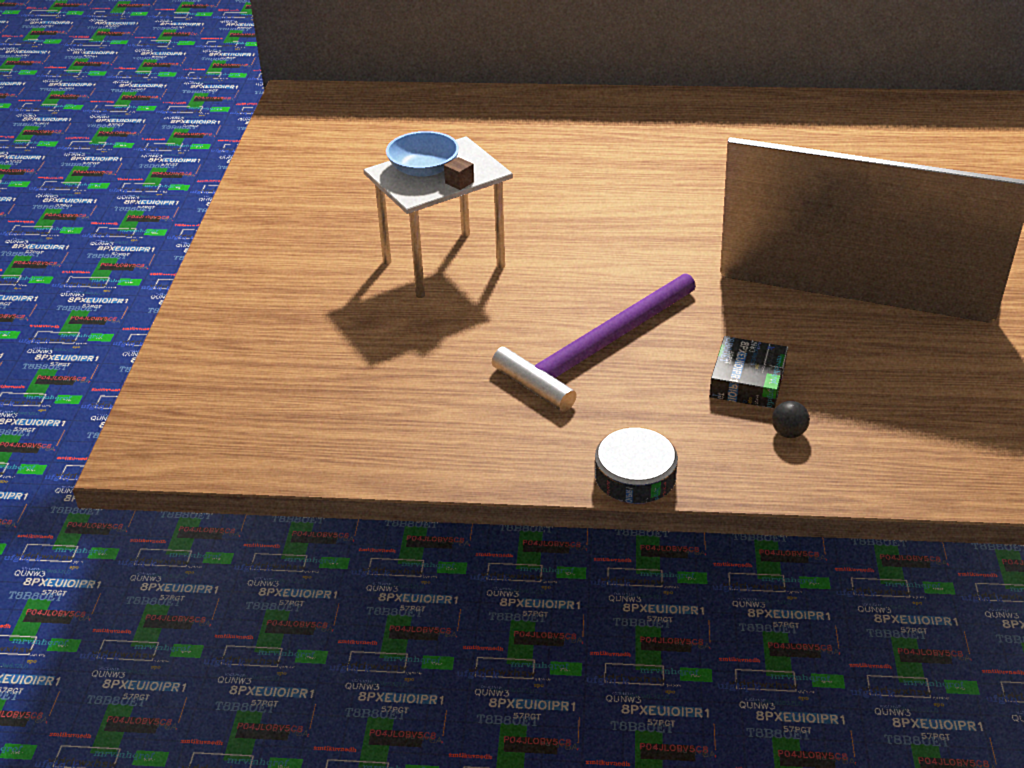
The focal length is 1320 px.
More than 0.7 m between the camera and the can at pixel (x=636, y=466)?

yes

More than 5 m between the camera and the spot at pixel (x=673, y=152)?

no

More than 0.7 m between the camera and the ball at pixel (x=790, y=419)?

yes

More than 1 m between the camera and the hammer at pixel (x=586, y=346)?

yes

More than 0.66 m between the camera and the bowl at pixel (x=422, y=152)?

yes

More than 0.7 m between the camera and the spot at pixel (x=907, y=268)?

yes

Now find how far the bowl at pixel (x=422, y=152) is from the hammer at pixel (x=586, y=346). In m, please. Leave out the unit.

0.33

Please identify which of the spot at pixel (x=821, y=142) and the spot at pixel (x=859, y=418) is nearest the camera.

spot at pixel (x=859, y=418)

